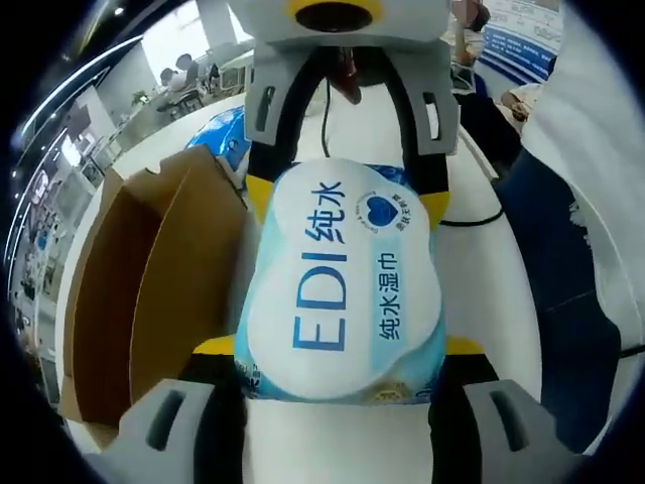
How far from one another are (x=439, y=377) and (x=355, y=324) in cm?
4.5

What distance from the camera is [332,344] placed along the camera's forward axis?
0.232 ft

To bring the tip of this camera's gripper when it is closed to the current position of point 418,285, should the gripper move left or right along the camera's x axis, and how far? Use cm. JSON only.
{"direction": "right", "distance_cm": 3.7}

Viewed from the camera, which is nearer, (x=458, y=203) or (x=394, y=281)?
(x=394, y=281)

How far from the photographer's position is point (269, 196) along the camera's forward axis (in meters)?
0.127

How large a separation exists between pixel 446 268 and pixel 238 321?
0.658 feet

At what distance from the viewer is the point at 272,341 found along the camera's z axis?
71 mm

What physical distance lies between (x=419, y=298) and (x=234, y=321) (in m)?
0.168

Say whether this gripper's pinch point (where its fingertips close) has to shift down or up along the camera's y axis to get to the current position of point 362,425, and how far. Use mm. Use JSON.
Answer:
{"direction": "down", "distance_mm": 90}

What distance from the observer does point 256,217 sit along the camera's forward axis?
0.769 feet

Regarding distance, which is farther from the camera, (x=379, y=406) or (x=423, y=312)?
(x=379, y=406)

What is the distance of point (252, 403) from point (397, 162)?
0.309 metres

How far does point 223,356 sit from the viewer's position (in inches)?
2.97

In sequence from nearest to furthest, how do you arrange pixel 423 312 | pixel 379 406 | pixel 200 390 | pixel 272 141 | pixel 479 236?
1. pixel 200 390
2. pixel 423 312
3. pixel 272 141
4. pixel 379 406
5. pixel 479 236

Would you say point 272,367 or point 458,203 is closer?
point 272,367

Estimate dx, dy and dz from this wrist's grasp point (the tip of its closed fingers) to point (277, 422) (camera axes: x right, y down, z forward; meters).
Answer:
(-0.045, 0.098, 0.002)

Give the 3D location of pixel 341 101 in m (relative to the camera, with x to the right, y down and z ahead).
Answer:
(0.013, -0.298, 0.369)

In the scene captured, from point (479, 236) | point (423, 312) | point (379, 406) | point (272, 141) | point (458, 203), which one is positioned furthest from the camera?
point (458, 203)

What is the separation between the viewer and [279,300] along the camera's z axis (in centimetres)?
7.8

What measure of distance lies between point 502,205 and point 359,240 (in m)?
0.234

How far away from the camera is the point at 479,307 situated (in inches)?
6.05

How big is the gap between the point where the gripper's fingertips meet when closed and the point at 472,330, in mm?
125

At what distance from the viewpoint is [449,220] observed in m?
0.201

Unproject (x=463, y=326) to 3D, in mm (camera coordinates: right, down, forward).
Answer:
(110, 70, 149)

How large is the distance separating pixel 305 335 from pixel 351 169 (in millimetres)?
83

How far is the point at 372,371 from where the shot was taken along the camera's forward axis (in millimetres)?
67

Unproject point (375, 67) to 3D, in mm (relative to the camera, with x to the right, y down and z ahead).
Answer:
(21, -93, 81)
